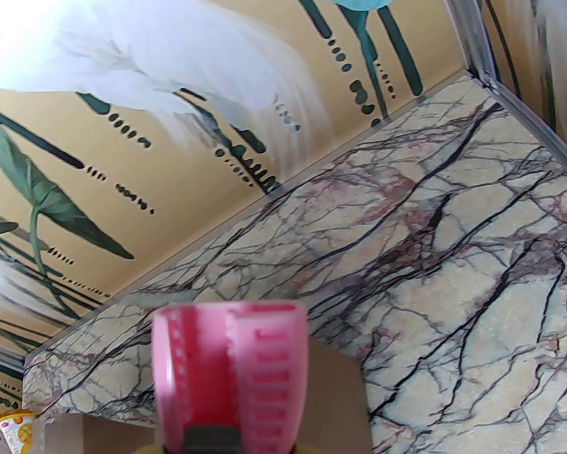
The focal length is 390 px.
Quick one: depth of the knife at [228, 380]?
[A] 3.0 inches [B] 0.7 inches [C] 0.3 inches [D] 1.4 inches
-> A
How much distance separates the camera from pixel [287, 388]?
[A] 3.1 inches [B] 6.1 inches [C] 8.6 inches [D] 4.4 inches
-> A
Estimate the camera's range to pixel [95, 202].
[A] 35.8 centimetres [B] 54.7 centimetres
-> B
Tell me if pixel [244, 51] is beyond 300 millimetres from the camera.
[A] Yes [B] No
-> A
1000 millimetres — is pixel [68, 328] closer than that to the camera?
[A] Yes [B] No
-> A
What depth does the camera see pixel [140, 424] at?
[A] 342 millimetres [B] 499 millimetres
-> B
